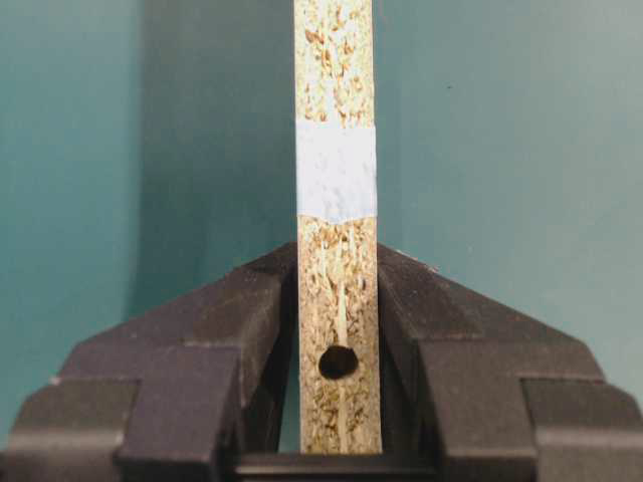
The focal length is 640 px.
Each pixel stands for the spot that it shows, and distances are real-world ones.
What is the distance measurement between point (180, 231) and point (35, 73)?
0.058 meters

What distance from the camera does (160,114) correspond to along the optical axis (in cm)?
17.3

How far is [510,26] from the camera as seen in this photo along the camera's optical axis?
0.179 metres

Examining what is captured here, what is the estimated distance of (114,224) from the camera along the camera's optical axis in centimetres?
17.2

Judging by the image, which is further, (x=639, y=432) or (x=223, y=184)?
(x=223, y=184)

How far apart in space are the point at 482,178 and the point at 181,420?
0.419ft

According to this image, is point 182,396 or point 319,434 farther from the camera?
point 319,434

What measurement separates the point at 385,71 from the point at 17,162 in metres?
0.103

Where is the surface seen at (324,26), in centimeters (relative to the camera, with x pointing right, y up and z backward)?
(0.3, 4.7, -14.2)

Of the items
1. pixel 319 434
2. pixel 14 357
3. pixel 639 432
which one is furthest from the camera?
pixel 14 357

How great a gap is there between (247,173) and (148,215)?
1.14 inches

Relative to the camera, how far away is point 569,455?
6.7cm

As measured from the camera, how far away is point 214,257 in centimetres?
17.2

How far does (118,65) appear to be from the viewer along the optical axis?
173 mm

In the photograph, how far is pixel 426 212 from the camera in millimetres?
176

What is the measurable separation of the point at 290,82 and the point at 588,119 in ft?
0.275

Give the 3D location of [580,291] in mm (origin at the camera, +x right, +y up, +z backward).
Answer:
(75, -15, -177)

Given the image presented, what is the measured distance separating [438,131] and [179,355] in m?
0.117

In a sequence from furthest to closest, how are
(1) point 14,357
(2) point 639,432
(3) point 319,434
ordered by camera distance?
(1) point 14,357, (3) point 319,434, (2) point 639,432

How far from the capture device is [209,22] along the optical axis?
0.574 ft

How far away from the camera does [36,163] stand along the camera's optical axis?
0.171m

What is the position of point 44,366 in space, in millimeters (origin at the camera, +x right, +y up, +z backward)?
(-70, -34, -168)

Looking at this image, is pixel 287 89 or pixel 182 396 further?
pixel 287 89
